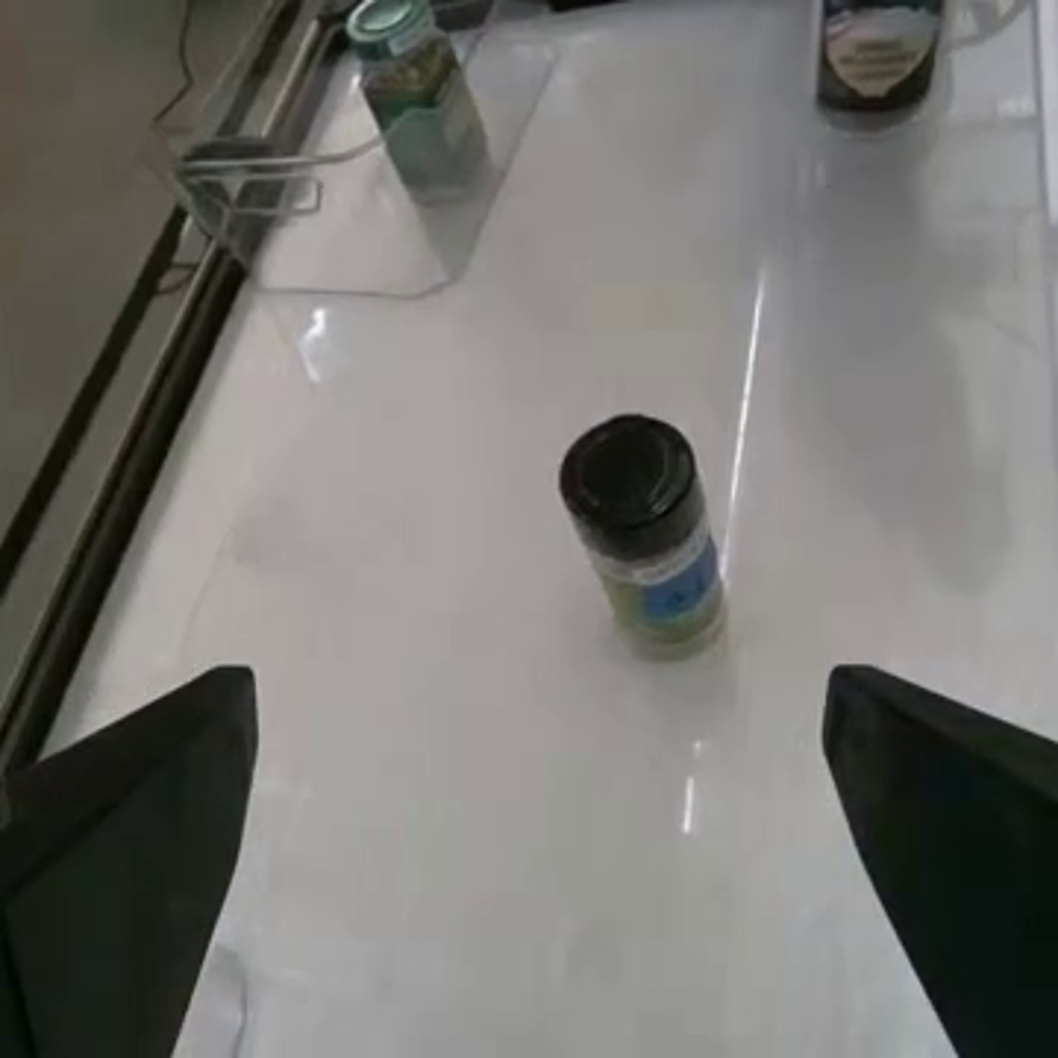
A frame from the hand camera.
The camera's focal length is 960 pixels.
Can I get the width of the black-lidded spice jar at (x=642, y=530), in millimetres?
Approx. 40 millimetres
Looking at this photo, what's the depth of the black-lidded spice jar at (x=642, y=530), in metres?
Approx. 0.302 metres
